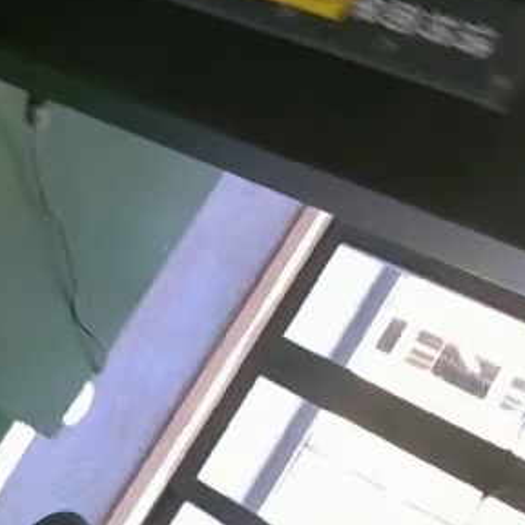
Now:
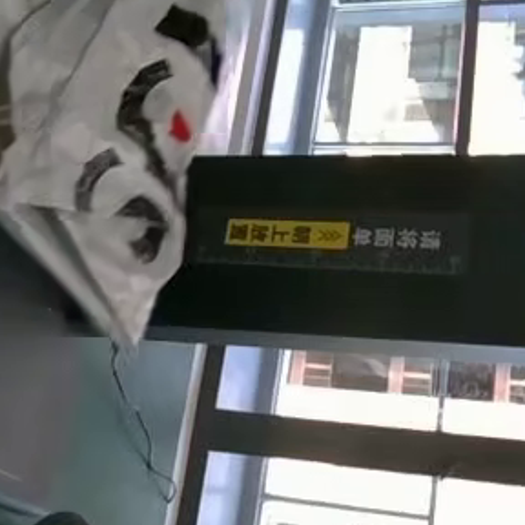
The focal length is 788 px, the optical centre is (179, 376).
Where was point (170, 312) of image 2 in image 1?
[57, 46]
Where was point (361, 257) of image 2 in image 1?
[353, 39]
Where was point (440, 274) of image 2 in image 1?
[466, 99]
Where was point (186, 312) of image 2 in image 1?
[76, 55]
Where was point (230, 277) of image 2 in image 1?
[156, 22]
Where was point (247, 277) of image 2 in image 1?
[178, 28]
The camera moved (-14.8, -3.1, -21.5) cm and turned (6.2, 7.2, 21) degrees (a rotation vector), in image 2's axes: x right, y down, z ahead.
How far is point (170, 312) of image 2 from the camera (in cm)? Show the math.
In image 1: (57, 46)
Lens distortion: small
Without the rotation = (57, 46) rotated by (-6.2, -7.2, -21) degrees = (-135, 213)
Disparity in x = -135 − 170 = -305 px
Pixels from centre = -135 − 179 = -314 px
Depth = (focal length × move right − pixels from centre × move ahead) / disparity = (788 × (-14.8) − (-314) × (-21.5)) / (-305) = (-11662.4 − 6751) / (-305) = -18413.4 / (-305) = 60.4 cm
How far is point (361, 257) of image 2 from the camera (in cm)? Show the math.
In image 1: (353, 39)
Lens distortion: small
Without the rotation = (353, 39) rotated by (-6.2, -7.2, -21) degrees = (139, 117)
Disparity in x = 139 − 361 = -222 px
Pixels from centre = 139 − 179 = -40 px
Depth = (focal length × move right − pixels from centre × move ahead) / disparity = (788 × (-14.8) − (-40) × (-21.5)) / (-222) = (-11662.4 − 860) / (-222) = -12522.4 / (-222) = 56.4 cm
